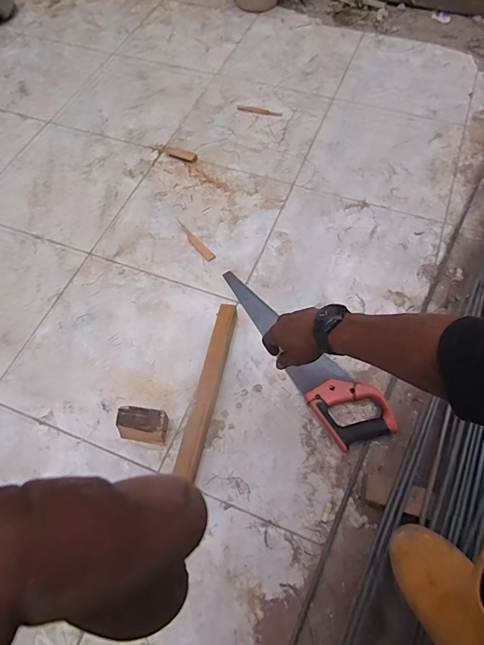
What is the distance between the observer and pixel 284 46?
4.380 ft

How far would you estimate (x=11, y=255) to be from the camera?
98.4cm

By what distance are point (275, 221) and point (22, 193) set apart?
26.70 inches

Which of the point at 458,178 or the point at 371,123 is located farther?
the point at 371,123

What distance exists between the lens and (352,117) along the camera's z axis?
46.51 inches

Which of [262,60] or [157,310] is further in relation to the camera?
[262,60]

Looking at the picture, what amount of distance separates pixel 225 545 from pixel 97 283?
618mm

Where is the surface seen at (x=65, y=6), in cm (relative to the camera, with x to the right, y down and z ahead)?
(-64.5, -115.3, 147.6)

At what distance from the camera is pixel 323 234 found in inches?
38.79

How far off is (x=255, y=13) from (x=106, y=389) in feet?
4.652

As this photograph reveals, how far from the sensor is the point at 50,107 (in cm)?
124.0

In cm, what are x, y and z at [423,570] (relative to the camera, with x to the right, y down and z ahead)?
(24.7, 33.8, 55.1)

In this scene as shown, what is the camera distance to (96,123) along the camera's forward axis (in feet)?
3.927

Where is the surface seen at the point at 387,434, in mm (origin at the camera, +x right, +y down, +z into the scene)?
(273, 209, 757)

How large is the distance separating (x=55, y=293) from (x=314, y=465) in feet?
2.228

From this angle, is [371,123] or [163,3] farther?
[163,3]

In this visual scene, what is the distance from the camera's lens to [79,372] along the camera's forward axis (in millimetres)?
838

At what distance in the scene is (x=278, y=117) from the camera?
118.5 cm

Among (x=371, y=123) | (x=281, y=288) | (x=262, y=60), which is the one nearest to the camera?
(x=281, y=288)

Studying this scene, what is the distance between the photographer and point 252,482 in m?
0.730

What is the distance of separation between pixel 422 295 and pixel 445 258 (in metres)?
0.128

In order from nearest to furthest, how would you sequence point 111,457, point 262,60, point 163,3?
point 111,457
point 262,60
point 163,3

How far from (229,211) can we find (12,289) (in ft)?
1.802
